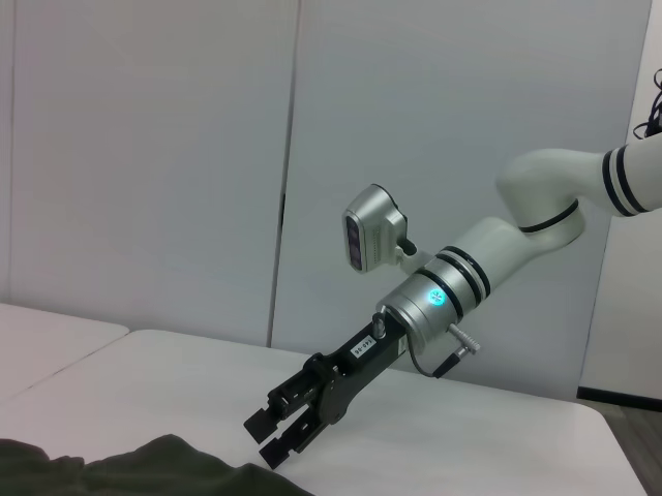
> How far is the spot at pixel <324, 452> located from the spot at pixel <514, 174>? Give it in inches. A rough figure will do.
The Euclidean distance from the spot at pixel <324, 452> to the spot at pixel <514, 174> measures 12 inches.
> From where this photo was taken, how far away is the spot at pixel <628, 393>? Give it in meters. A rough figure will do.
From the lens, the spot at pixel <628, 393> is about 2.26 meters away.
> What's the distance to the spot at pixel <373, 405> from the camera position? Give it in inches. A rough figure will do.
The spot at pixel <373, 405> has a depth from the camera of 26 inches.
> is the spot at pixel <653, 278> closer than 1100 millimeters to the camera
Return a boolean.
false
